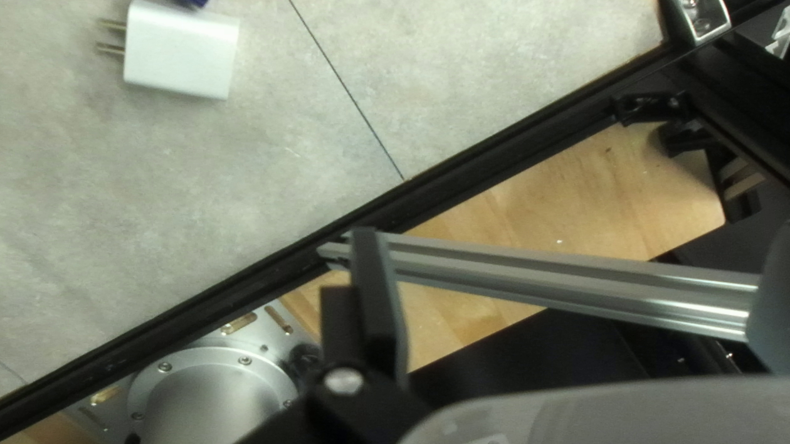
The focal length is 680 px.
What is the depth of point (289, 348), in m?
0.479
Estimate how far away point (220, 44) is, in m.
0.325
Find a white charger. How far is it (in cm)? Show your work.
Position in the image: (180, 41)
Opposite edges: (159, 88), (173, 8)
Span in pixels = sqrt((173 - 159)**2 + (88 - 8)**2) = 81 px
Actual span ~ 3.9 cm
Distance from the camera = focal length * actual span / span in pixels = 680 * 3.9 / 81 = 32.7 cm
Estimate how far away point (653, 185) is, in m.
0.422
